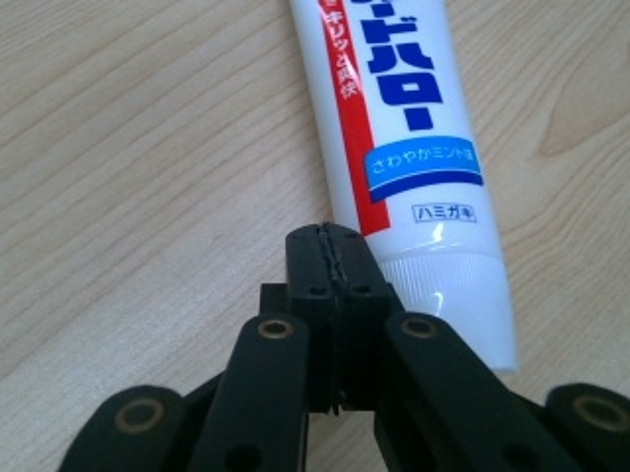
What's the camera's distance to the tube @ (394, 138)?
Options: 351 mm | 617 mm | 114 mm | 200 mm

114 mm

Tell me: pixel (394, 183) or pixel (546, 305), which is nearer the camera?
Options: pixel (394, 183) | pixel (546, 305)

pixel (394, 183)

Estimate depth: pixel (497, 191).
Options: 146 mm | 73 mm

146 mm

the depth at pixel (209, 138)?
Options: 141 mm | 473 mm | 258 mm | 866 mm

141 mm

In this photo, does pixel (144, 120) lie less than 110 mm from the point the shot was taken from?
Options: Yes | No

No

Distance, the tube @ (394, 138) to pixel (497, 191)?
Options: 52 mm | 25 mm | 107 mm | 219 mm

52 mm

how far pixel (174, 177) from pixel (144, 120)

24 mm

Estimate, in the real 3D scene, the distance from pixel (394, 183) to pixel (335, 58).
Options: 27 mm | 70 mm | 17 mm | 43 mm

43 mm

